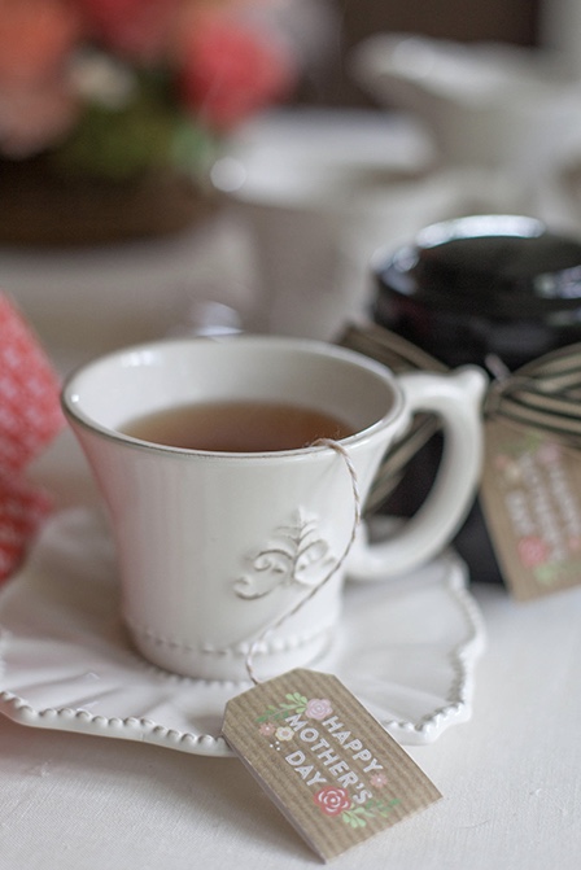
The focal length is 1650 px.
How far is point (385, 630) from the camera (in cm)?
47.7
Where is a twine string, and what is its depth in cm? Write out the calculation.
Position in the image: (330, 573)
Edge pixels: (254, 685), (350, 459)
Size in pixels = sqrt((350 - 254)**2 + (685 - 459)**2) = 246 px
True size ~ 6.7 cm
Distance = focal length * true size / size in pixels = 1650 * 6.7 / 246 = 44.9 cm
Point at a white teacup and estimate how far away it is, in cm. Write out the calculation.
Position in the image: (257, 499)
Edge pixels: (117, 546), (479, 414)
Size in pixels = sqrt((479 - 117)**2 + (546 - 414)**2) = 385 px
True size ~ 10.5 cm
Distance = focal length * true size / size in pixels = 1650 * 10.5 / 385 = 45.0 cm
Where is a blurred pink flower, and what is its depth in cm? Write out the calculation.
Position in the image: (231, 69)
Edge pixels: (180, 47), (287, 94)
Size in pixels = sqrt((287 - 180)**2 + (94 - 47)**2) = 117 px
True size ~ 5.4 cm
Distance = focal length * true size / size in pixels = 1650 * 5.4 / 117 = 76.2 cm
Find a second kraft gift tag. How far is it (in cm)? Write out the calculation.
Position in the image: (324, 760)
Edge pixels: (244, 693), (400, 820)
Size in pixels = sqrt((400 - 244)**2 + (820 - 693)**2) = 201 px
True size ~ 5.0 cm
Distance = focal length * true size / size in pixels = 1650 * 5.0 / 201 = 41.0 cm
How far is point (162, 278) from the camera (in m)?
0.773
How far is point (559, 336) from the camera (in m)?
0.485
